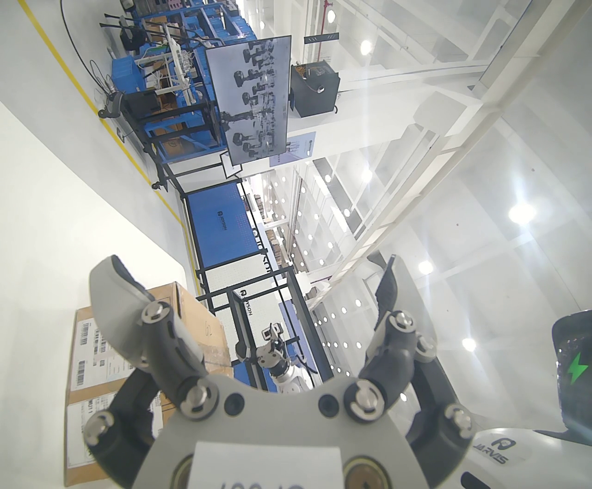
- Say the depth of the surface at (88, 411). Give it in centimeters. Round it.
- Depth: 26 cm.
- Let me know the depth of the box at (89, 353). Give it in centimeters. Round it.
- 30 cm, roughly.
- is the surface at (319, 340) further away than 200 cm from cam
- no
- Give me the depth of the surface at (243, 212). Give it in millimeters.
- The depth is 3860 mm.
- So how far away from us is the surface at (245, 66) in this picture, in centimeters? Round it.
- The camera is 208 cm from the surface at (245, 66).
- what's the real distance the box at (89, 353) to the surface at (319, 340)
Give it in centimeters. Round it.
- Close to 92 cm.
